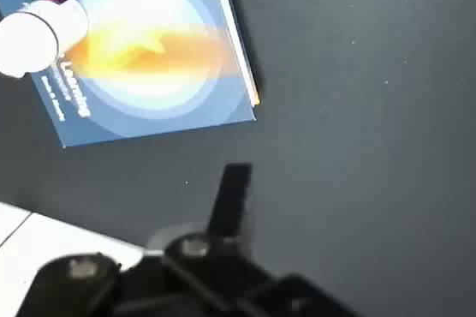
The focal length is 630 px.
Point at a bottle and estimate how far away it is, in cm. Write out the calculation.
Position in the image: (37, 33)
Edge pixels: (21, 9), (53, 64)
Span in pixels = sqrt((53 - 21)^2 + (64 - 9)^2) = 64 px
Actual span ≈ 5.7 cm
Distance from the camera = focal length * actual span / span in pixels = 630 * 5.7 / 64 = 56.1 cm
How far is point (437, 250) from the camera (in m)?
0.769
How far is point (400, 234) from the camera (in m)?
0.766
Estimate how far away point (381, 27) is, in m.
0.646
